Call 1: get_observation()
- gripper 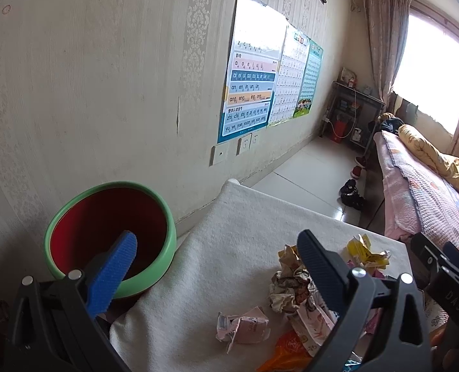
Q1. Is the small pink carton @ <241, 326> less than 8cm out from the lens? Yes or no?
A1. no

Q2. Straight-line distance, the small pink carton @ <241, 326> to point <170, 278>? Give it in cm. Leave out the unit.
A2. 12.5

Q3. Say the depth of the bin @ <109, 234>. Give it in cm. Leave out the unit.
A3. 40.8

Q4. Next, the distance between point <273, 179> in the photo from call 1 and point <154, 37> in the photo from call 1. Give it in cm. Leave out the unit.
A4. 114.9

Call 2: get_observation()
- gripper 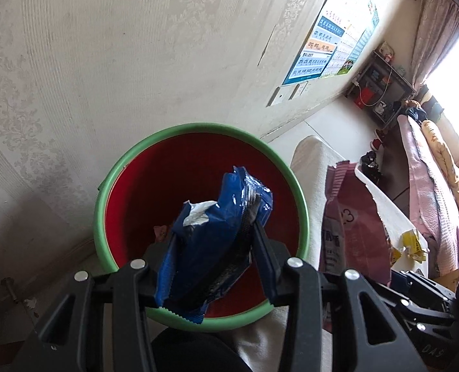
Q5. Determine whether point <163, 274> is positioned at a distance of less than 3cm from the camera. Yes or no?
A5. no

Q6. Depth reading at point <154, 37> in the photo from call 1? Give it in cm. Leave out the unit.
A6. 33.8

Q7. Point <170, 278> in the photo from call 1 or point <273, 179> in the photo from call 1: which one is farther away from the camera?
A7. point <273, 179> in the photo from call 1

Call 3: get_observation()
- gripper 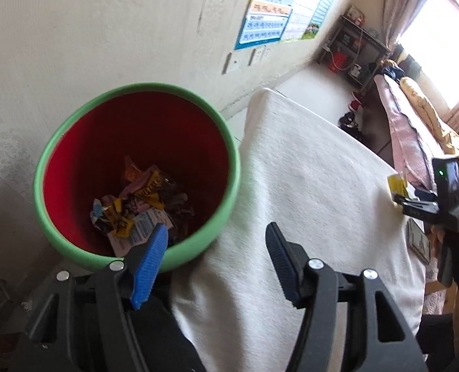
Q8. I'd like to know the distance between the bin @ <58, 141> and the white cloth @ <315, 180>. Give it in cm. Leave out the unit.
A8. 36.2

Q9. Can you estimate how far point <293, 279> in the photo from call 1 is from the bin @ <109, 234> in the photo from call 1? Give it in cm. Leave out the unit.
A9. 41.3

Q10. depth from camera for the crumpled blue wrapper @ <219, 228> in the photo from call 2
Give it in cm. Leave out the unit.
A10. 9.9

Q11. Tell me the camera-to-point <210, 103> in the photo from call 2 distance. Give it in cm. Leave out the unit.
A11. 40.5

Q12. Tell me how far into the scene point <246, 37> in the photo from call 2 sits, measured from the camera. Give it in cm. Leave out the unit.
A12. 29.7

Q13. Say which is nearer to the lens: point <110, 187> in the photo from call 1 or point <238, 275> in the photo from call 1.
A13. point <238, 275> in the photo from call 1

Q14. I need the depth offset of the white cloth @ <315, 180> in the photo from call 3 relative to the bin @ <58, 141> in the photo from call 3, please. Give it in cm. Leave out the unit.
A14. 10.2

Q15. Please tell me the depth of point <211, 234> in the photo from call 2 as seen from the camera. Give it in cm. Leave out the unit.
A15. 9.9

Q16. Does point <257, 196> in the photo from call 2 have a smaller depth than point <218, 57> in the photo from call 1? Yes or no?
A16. yes

